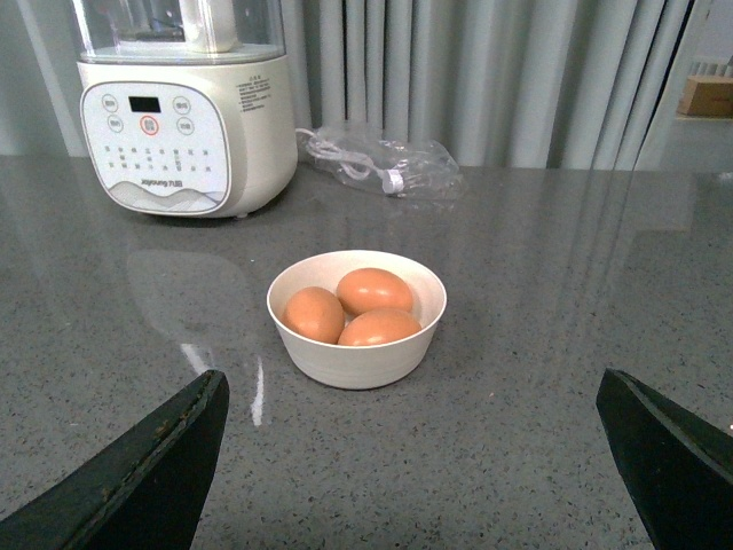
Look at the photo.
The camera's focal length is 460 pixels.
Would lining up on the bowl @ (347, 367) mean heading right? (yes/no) no
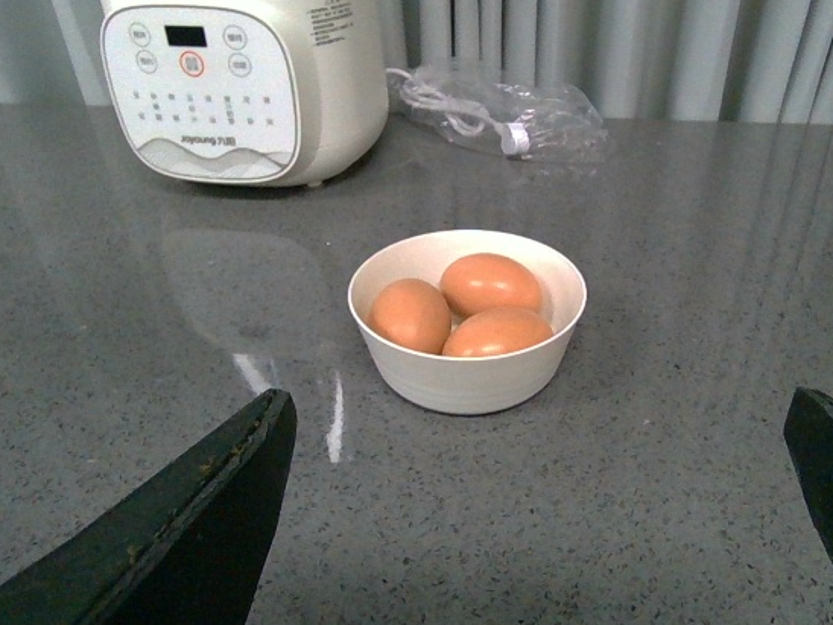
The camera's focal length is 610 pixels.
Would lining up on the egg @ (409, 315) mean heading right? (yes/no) no
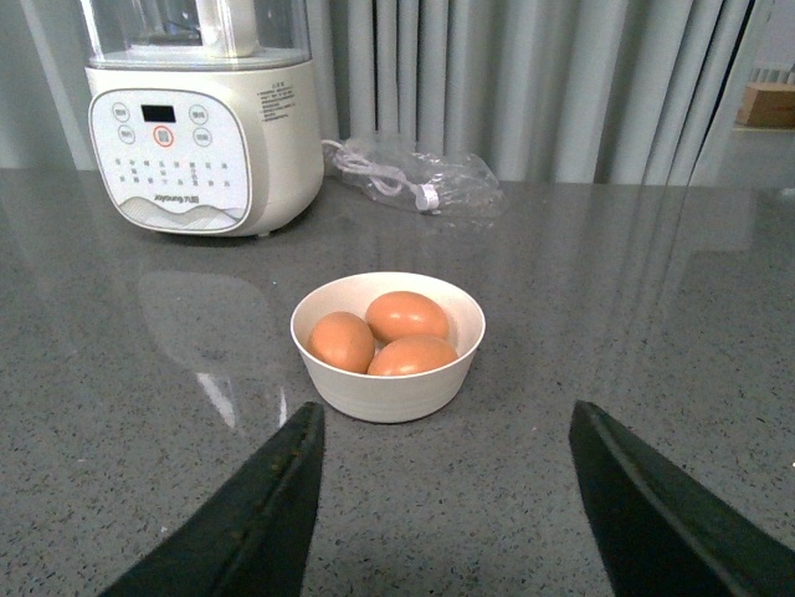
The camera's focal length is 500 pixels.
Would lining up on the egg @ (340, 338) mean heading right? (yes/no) no
